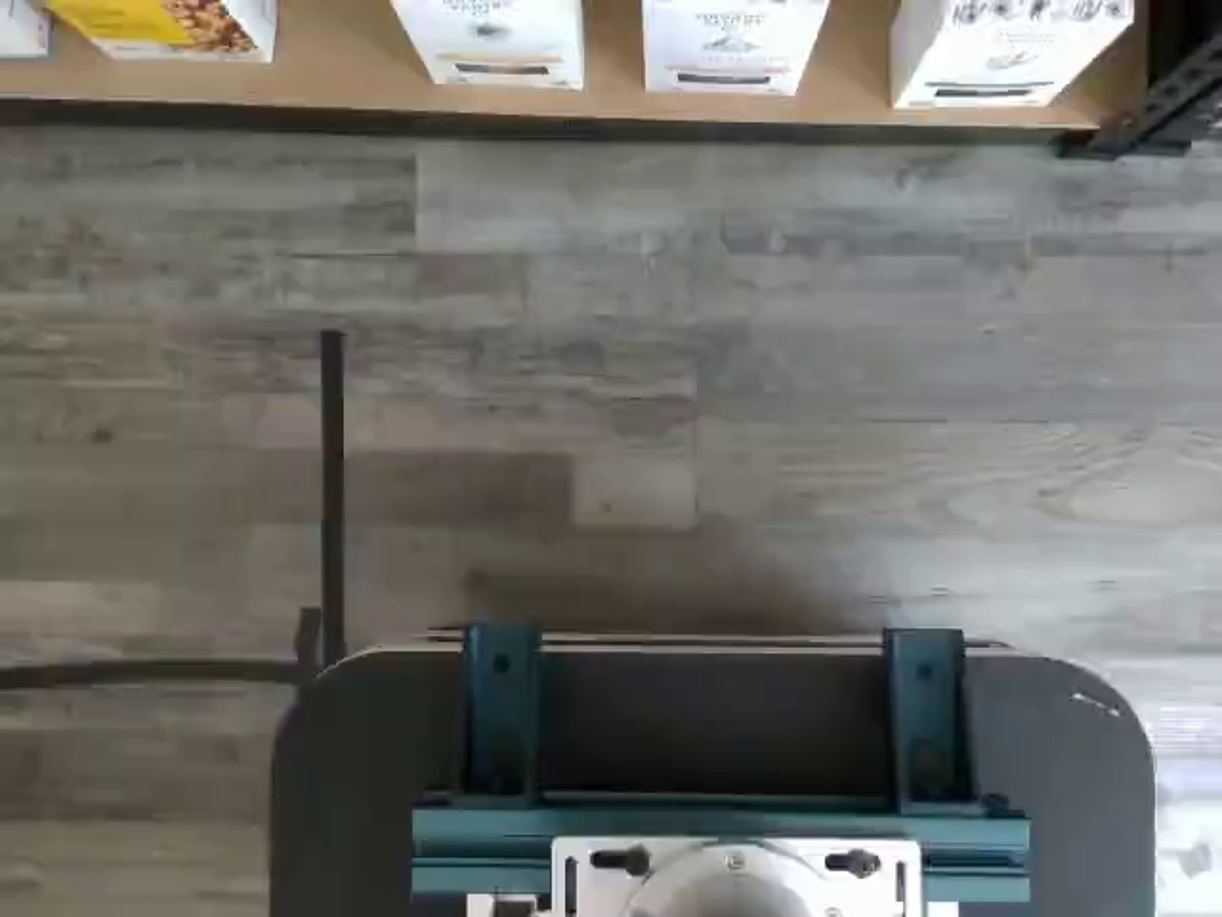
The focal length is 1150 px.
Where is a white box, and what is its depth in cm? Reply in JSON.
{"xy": [961, 52], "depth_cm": 79.0}
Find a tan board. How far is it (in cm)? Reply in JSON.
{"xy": [346, 56], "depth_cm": 92.6}
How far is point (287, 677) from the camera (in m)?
1.00
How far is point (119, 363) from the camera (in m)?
1.01
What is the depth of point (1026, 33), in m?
0.76
